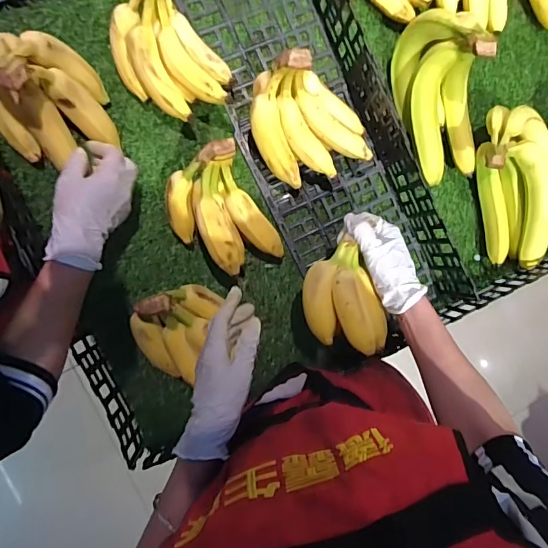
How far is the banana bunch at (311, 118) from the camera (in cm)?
61.1
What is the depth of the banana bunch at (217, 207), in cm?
60.9
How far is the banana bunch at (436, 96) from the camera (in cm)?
64.2
